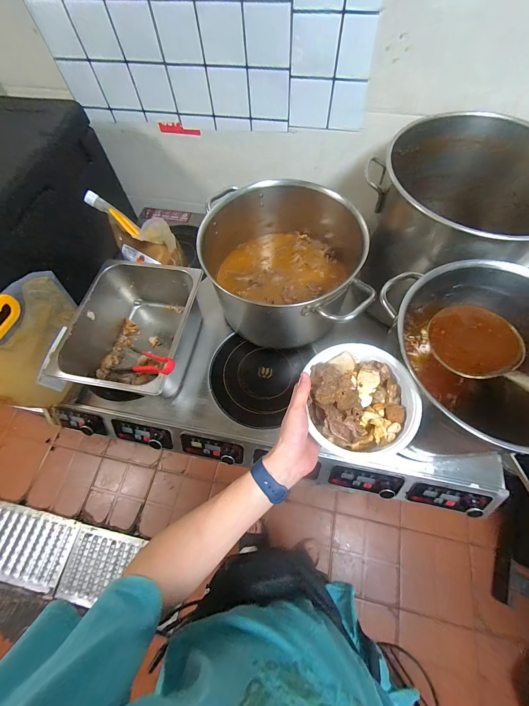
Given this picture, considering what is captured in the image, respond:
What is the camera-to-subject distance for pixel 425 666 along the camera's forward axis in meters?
1.288

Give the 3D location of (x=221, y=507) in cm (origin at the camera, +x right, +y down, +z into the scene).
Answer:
(-5.6, 20.2, 37.6)

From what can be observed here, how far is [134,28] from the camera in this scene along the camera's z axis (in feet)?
2.144

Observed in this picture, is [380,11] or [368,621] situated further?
[368,621]

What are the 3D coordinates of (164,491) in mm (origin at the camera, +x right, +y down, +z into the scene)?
(-491, 680, 1411)

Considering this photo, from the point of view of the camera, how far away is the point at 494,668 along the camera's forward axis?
1.180m

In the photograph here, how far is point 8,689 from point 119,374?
603 millimetres

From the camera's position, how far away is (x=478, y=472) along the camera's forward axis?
0.606 metres

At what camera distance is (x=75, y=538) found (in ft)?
4.418

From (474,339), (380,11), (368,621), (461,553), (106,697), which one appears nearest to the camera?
(106,697)

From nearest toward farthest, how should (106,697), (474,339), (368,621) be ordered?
(106,697) < (474,339) < (368,621)

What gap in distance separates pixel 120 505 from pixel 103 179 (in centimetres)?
138.0

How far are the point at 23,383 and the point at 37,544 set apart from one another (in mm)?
1237

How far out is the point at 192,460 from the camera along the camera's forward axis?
1.459 meters

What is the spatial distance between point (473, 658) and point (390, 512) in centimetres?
64.2

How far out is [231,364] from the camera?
76.3 cm

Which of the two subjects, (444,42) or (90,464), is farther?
(90,464)

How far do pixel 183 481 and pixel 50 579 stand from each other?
676 millimetres

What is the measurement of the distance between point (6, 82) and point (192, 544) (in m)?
1.386

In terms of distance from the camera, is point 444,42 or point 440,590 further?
point 440,590

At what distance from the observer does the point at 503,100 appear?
61.1 cm

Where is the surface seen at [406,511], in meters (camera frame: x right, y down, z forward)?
(0.690, 0.770, 1.395)

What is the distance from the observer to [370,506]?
1.368 meters
